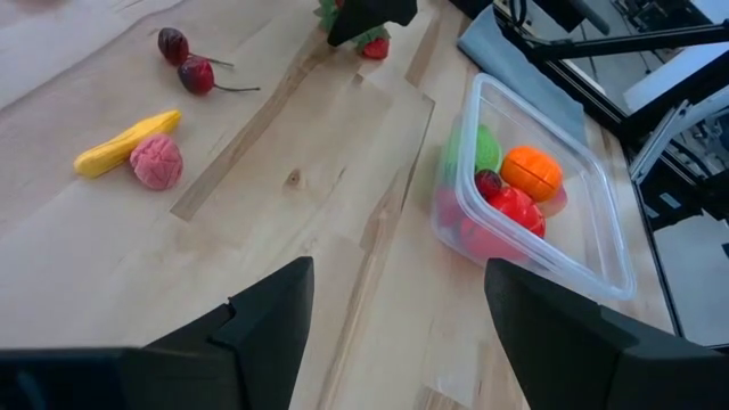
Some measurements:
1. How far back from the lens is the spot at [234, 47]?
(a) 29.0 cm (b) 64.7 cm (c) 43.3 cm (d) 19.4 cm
a
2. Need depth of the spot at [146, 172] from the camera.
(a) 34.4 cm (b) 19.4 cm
b
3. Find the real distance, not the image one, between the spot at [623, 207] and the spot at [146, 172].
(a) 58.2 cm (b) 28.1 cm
a
